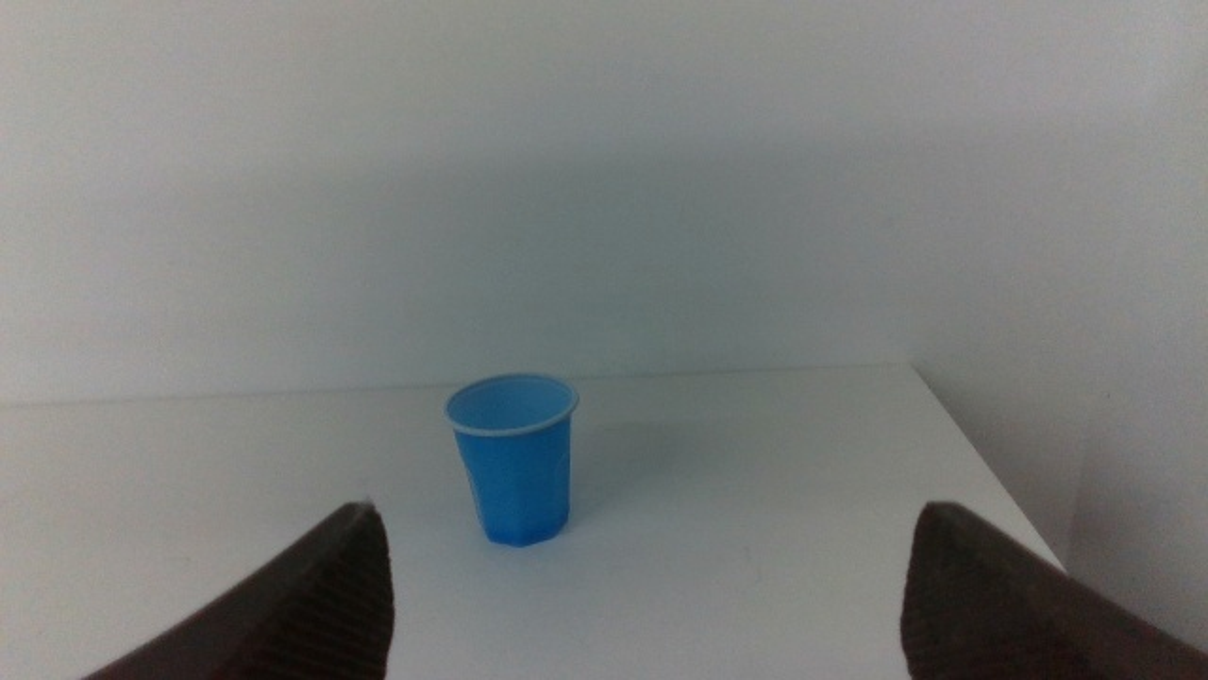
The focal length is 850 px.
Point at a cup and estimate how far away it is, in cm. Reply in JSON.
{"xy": [510, 408], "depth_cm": 47.2}
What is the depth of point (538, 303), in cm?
64.7
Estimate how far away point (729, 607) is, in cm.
40.6
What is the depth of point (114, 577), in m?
0.464
